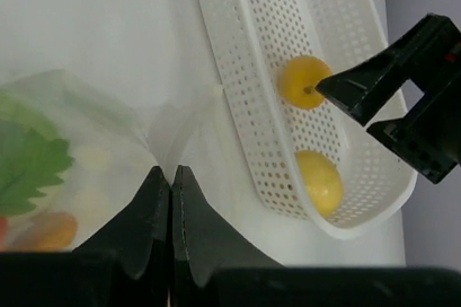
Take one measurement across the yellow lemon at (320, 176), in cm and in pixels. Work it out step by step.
Physical size ≈ 6.7 cm
Endpoints: (311, 151), (334, 211)
Size in pixels = √((334 - 311)² + (211 - 151)²) = 64 px
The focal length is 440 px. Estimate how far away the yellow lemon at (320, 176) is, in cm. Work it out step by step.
Depth = focal length × physical size / size in pixels = 440 × 6.7 / 64 = 46.1 cm
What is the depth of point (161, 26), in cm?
46.5
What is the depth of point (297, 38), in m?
0.583
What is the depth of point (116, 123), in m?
0.405
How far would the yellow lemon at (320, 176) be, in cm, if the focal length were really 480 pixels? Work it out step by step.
Depth = focal length × physical size / size in pixels = 480 × 6.7 / 64 = 50.2 cm
